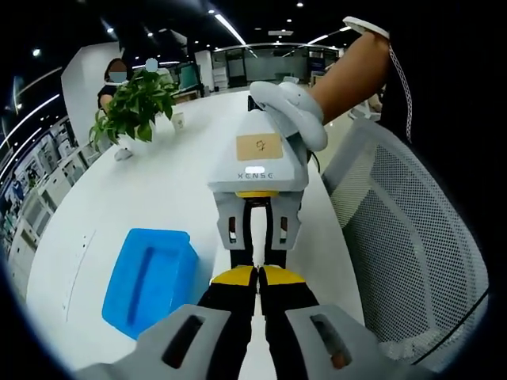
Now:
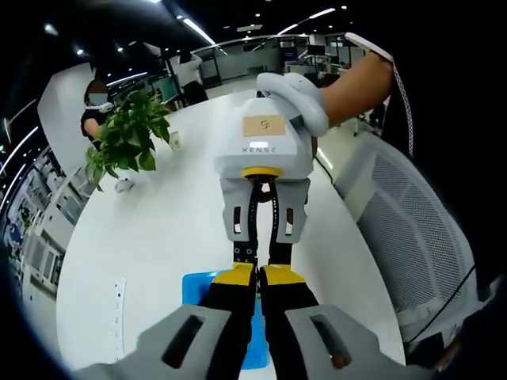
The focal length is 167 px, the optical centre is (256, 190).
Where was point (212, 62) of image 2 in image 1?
[240, 62]
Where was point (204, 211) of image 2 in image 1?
[180, 182]
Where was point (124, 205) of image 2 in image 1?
[120, 172]
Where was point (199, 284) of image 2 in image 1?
[146, 245]
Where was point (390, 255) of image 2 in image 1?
[376, 267]
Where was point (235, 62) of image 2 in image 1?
[264, 65]
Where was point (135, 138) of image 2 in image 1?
[136, 106]
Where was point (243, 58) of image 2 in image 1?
[272, 62]
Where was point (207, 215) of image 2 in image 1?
[181, 186]
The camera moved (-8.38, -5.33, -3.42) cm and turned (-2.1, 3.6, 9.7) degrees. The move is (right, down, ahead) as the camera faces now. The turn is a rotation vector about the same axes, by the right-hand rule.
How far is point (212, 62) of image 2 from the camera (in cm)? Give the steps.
In image 1: (240, 62)
Lens distortion: too large to triangulate
Depth by eye ≈ 448.9 cm
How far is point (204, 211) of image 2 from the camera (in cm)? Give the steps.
In image 1: (180, 182)
Lens distortion: too large to triangulate
Depth by eye ≈ 40.8 cm
